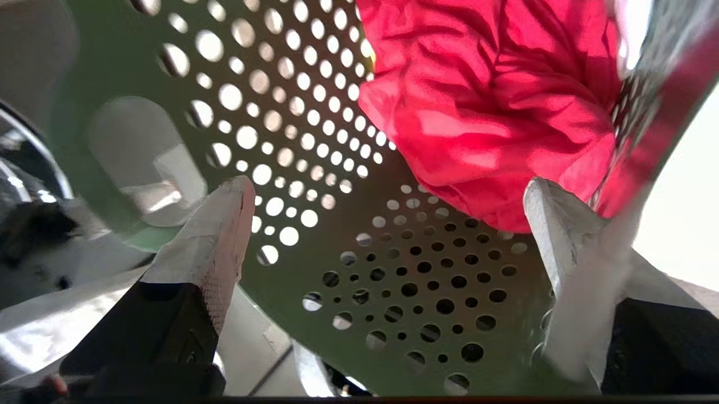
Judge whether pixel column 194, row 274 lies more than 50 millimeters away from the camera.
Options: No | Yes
Yes
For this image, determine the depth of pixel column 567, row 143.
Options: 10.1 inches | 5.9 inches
10.1 inches
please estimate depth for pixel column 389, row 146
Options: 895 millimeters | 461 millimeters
461 millimeters
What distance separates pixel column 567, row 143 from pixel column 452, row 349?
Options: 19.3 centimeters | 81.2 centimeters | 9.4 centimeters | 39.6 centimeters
19.3 centimeters
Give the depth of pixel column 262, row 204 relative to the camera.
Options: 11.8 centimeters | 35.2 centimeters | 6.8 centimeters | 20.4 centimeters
35.2 centimeters
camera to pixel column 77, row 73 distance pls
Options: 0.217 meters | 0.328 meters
0.217 meters
